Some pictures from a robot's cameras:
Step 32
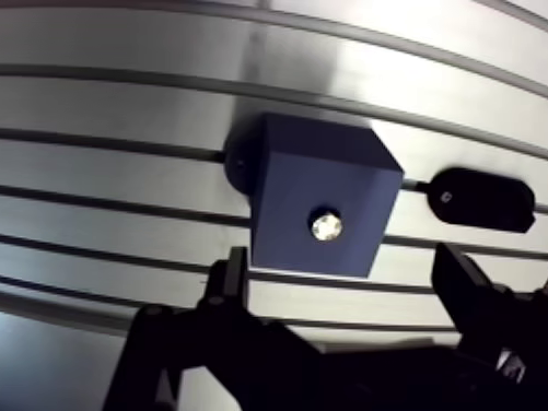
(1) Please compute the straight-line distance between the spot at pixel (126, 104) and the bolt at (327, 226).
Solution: 15.4 cm
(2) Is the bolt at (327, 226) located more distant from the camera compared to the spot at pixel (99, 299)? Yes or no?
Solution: no
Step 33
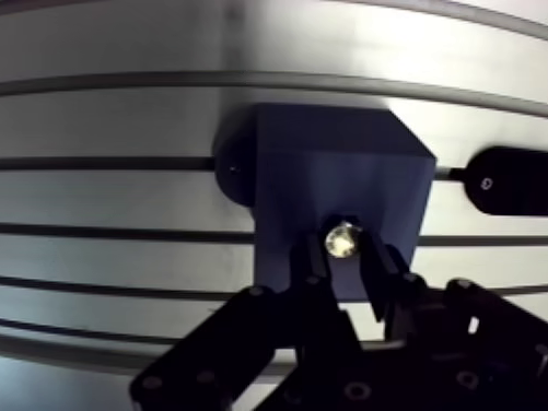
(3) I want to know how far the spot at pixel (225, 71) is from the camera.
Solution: 21.9 cm
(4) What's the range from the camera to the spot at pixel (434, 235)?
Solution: 27.5 cm
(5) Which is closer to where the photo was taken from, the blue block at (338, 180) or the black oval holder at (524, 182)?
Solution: the blue block
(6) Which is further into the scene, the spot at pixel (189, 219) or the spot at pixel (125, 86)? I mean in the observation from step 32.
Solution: the spot at pixel (189, 219)
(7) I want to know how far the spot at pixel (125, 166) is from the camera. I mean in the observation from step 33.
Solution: 24.1 cm
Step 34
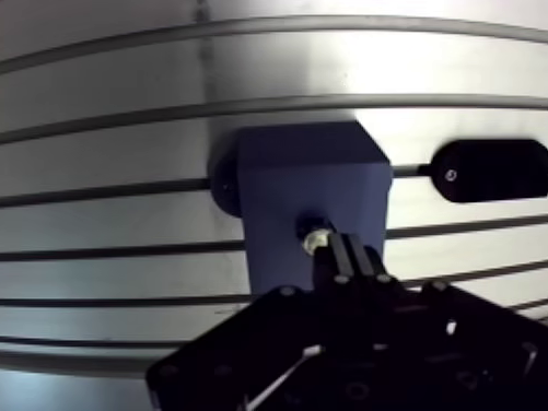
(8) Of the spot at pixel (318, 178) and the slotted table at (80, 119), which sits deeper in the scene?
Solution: the slotted table at (80, 119)
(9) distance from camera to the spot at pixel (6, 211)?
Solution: 27.6 cm
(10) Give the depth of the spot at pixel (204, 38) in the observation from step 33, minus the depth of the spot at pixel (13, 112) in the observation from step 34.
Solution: -3.9 cm
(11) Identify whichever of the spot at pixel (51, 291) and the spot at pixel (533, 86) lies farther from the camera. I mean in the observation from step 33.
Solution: the spot at pixel (51, 291)
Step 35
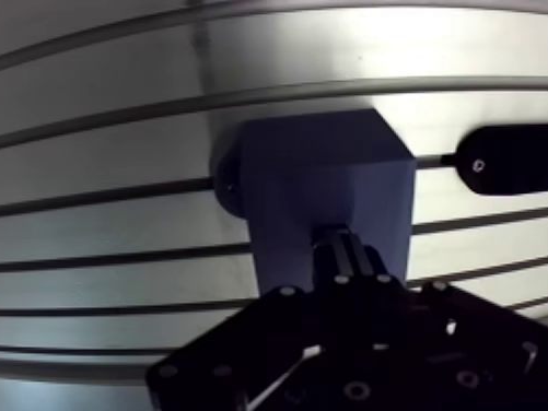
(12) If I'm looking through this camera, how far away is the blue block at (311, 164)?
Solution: 17.3 cm
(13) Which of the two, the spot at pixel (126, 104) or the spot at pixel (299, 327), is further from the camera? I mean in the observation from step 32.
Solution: the spot at pixel (299, 327)
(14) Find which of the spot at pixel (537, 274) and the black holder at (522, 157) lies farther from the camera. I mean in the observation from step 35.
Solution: the spot at pixel (537, 274)
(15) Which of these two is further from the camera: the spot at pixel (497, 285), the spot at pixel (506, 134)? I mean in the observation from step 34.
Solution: the spot at pixel (497, 285)
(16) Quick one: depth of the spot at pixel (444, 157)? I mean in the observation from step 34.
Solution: 26.5 cm
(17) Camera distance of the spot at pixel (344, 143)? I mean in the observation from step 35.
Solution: 18.8 cm
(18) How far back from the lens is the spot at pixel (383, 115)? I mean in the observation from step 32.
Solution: 28.3 cm
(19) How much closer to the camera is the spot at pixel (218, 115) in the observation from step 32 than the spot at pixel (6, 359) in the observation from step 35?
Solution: 6.7 cm
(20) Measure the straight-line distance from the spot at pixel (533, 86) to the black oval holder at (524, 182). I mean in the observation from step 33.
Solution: 6.1 cm
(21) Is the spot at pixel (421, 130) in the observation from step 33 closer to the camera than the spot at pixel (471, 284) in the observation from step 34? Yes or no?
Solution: yes
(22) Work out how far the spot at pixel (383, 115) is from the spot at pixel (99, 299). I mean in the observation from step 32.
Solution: 28.7 cm
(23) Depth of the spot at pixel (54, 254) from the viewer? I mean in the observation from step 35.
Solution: 27.3 cm
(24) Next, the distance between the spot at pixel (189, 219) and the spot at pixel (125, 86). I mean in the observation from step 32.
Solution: 11.0 cm
